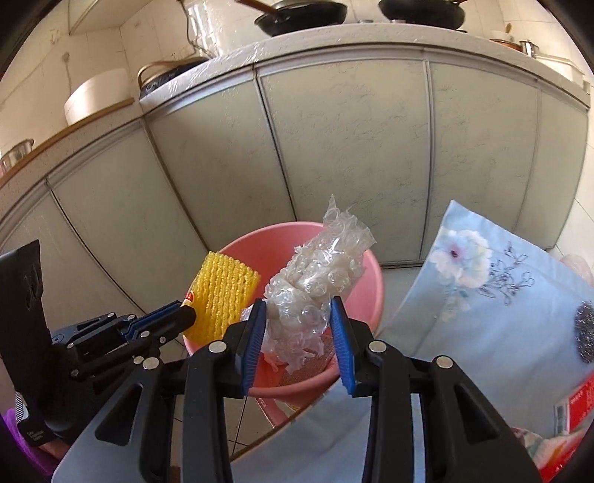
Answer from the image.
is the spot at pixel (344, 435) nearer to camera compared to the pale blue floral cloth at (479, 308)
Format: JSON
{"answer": true}
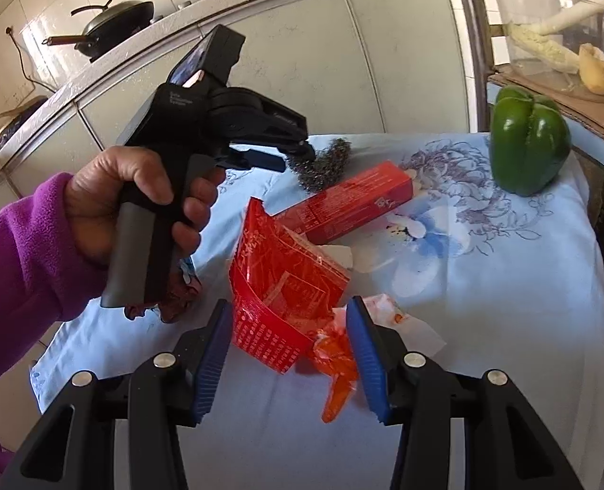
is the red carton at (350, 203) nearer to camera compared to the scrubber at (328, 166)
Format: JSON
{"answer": true}
